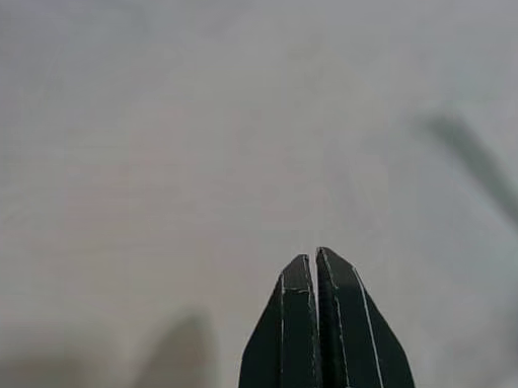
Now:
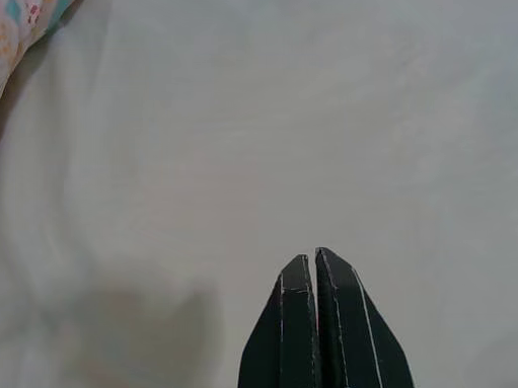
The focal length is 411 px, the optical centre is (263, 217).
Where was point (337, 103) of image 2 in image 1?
[241, 79]
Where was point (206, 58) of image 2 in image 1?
[90, 40]
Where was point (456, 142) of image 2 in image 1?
[370, 110]
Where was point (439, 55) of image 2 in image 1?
[341, 35]
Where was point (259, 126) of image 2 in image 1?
[154, 103]
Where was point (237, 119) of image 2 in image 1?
[129, 97]
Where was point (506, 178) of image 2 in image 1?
[424, 141]
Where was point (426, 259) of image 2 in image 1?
[357, 225]
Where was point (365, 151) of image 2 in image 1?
[277, 122]
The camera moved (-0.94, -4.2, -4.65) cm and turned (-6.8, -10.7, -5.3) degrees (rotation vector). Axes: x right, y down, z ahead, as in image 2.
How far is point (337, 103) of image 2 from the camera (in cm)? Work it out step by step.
Same point in image 1: (241, 79)
Lens distortion: small
Without the rotation = (241, 79) rotated by (6.8, 10.7, 5.3) degrees = (335, 22)
Shift in y = 22 - 103 = -81 px
Pixels from centre = 22 - 217 = -195 px
Depth = (focal length * move down - pixels from centre * move ahead) / shift = (411 * (-4.2) - (-195) * (-4.65)) / (-81) = (-1726.2 - 906.75) / (-81) = -2632.95 / (-81) = 32.5 cm
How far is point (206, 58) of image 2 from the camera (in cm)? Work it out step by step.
Same point in image 1: (90, 40)
Lens distortion: small
Without the rotation = (90, 40) rotated by (6.8, 10.7, 5.3) degrees = (186, -21)
Shift in y = -21 - 58 = -79 px
Pixels from centre = -21 - 217 = -238 px
Depth = (focal length * move down - pixels from centre * move ahead) / shift = (411 * (-4.2) - (-238) * (-4.65)) / (-79) = (-1726.2 - 1106.7) / (-79) = -2832.9 / (-79) = 35.9 cm
